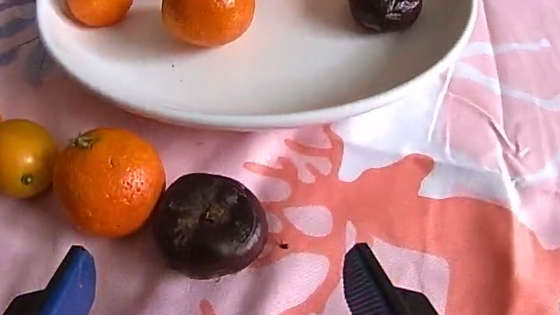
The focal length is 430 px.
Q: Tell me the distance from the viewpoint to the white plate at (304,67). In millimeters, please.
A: Roughly 209 millimeters.
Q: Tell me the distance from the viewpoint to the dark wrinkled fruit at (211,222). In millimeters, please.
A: Roughly 150 millimeters.
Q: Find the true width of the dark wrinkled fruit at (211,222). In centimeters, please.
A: I'd say 4.2 centimeters.
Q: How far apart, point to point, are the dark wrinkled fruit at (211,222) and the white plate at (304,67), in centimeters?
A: I'd say 9.8 centimeters.
